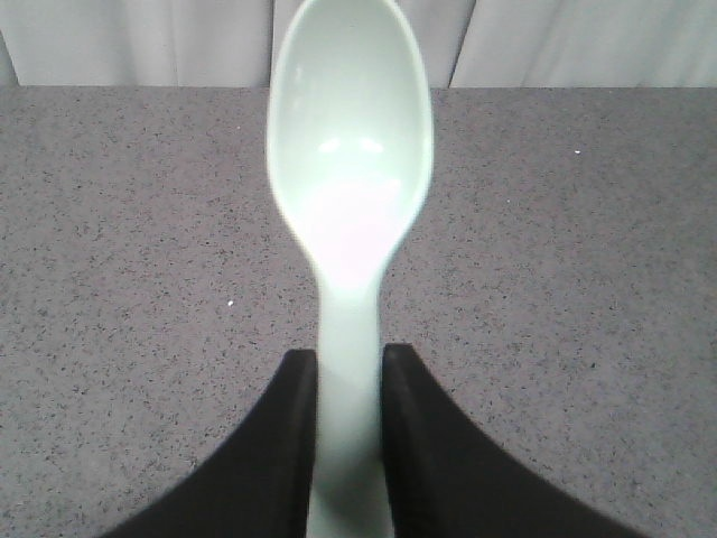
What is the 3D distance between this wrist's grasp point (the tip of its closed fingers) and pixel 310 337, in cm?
34.1

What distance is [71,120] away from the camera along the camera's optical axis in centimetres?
58.6

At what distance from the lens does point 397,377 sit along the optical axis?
0.333 feet

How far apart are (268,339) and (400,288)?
0.417 ft

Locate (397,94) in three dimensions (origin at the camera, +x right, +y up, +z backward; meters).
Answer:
(0.014, 0.041, -0.149)

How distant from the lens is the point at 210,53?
0.623 meters

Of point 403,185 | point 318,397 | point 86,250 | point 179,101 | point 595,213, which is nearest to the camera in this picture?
point 318,397

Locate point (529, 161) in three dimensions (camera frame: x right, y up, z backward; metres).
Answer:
(0.207, 0.096, -0.630)

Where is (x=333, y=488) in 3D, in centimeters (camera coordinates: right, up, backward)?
(-0.2, -4.7, -10.9)

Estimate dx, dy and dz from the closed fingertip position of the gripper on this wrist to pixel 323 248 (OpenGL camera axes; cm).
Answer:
(-0.6, 3.0, -1.2)

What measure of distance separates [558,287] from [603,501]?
7.37 inches

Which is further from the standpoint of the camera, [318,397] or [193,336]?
[193,336]

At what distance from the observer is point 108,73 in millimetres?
626

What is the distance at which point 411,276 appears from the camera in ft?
1.669

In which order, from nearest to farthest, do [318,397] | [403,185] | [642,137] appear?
1. [318,397]
2. [403,185]
3. [642,137]

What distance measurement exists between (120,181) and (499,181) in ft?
1.277

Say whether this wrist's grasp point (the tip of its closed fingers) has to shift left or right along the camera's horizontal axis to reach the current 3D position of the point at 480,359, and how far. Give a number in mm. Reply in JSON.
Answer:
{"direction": "right", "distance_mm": 111}

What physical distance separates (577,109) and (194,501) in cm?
74.1

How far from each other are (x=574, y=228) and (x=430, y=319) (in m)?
0.201

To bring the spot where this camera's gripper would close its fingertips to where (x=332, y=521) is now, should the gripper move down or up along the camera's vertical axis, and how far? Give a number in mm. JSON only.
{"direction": "down", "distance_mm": 23}

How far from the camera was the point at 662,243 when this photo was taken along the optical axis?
57.0 cm

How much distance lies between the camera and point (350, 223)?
5.57 inches

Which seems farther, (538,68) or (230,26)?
(538,68)

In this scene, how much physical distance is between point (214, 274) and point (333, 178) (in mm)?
356

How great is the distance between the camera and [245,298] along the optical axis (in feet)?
1.551

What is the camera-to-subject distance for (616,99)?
73.1 centimetres

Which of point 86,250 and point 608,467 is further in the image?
point 86,250
